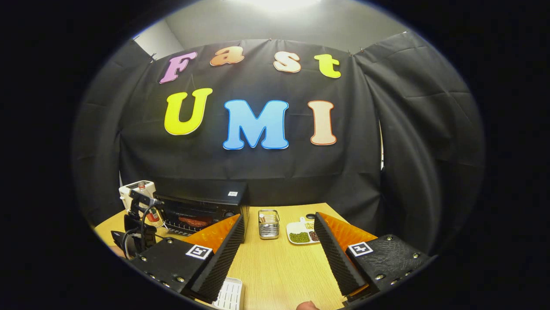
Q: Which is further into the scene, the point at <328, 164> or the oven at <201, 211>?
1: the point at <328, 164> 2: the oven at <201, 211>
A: 1: the point at <328, 164>
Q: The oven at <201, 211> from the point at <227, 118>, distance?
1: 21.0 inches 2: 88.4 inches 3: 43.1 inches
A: 1: 21.0 inches
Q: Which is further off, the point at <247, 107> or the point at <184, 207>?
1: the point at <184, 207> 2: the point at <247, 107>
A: 2: the point at <247, 107>
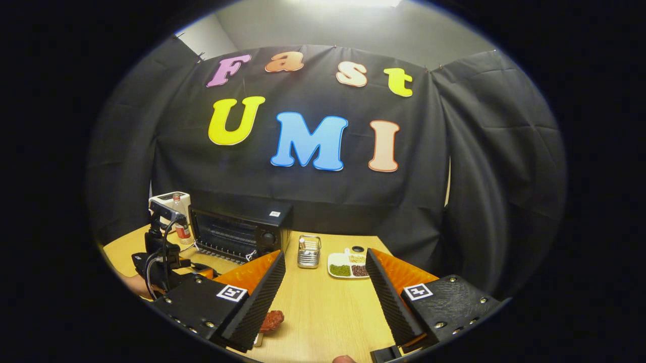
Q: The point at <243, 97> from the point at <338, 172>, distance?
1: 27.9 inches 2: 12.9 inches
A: 1: 27.9 inches
